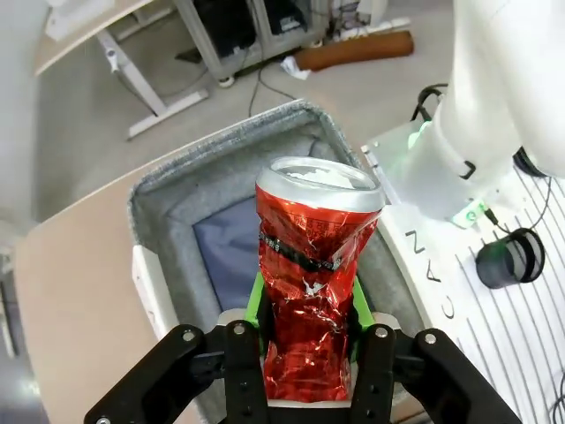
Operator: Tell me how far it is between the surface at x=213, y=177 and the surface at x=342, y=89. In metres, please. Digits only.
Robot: 1.237
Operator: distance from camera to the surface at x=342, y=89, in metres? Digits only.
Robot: 1.409
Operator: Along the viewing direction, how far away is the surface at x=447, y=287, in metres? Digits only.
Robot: 0.461
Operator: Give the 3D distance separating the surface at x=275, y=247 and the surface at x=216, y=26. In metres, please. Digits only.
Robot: 1.425
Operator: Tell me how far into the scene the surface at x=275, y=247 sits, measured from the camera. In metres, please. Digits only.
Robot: 0.123
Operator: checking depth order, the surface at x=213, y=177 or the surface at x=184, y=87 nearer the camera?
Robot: surface at x=213, y=177
